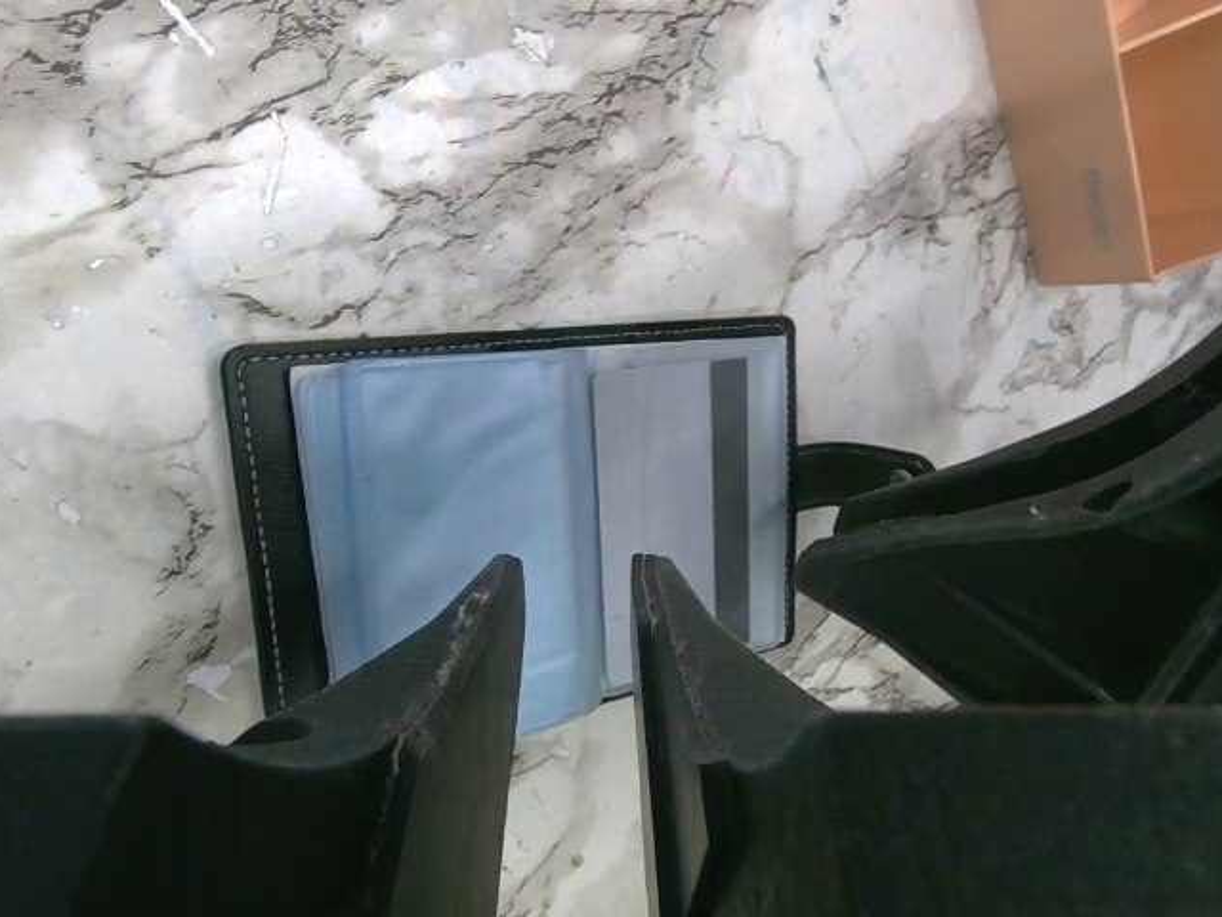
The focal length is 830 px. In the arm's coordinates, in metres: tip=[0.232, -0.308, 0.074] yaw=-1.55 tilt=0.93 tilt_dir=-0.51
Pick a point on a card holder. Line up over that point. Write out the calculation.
Card holder: pixel (577, 447)
Going straight down, the gripper lands at: (460, 528)
Error right in the image ≈ 0.032 m
Error up in the image ≈ 0.017 m
Image right, in the arm's axes = (cos(yaw), sin(yaw)) = (cos(-1.55), sin(-1.55)) = (0.021, -1.000)
Image up, in the arm's axes = (-sin(yaw), cos(yaw)) = (1.000, 0.021)
Move = error right × image right + error up × image up = 0.032 × (0.021, -1.000) + 0.017 × (1.000, 0.021) = (0.018, -0.032) m
New position = tip + move = (0.232, -0.308) + (0.018, -0.032) = (0.250, -0.340) m
Length of the move = √(0.018² + (-0.032)²) = 0.037 m
Lined up before moving (within 0.02 m)? 0.037 ≥ 0.02, so no
